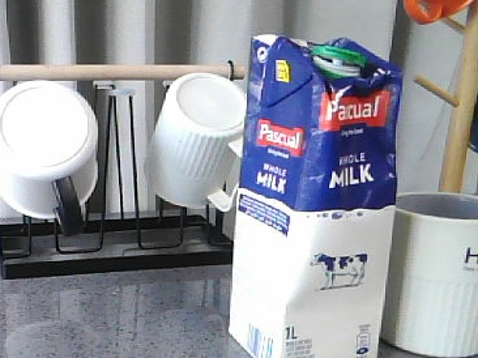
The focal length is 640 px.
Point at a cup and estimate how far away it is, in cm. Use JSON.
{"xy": [451, 237], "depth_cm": 38.9}
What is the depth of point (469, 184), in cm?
80.8
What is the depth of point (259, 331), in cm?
40.7
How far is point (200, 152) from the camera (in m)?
0.534
